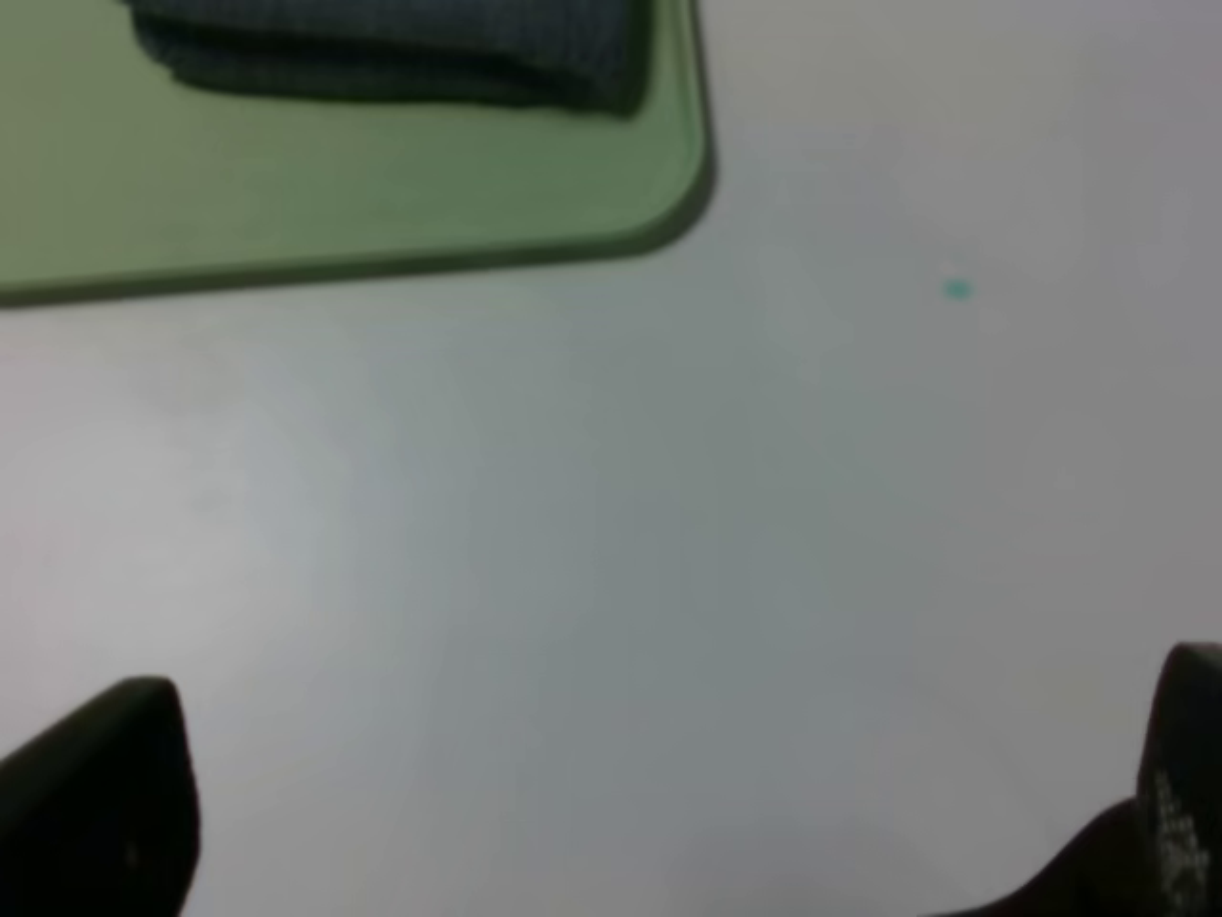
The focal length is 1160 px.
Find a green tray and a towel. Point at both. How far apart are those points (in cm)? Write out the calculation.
Green tray: at (146, 182), depth ≈ 39.0 cm
Towel: at (503, 52), depth ≈ 37.7 cm
Difference across the image ≈ 12.6 cm
Depth difference = 39.0 - 37.7 = 1.3 cm
Distance = √(difference across the image² + depth difference²) = √(12.6² + 1.3²) = 12.7 cm
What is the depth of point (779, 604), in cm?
36.2
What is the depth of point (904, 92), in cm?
40.5
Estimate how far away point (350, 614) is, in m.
0.36
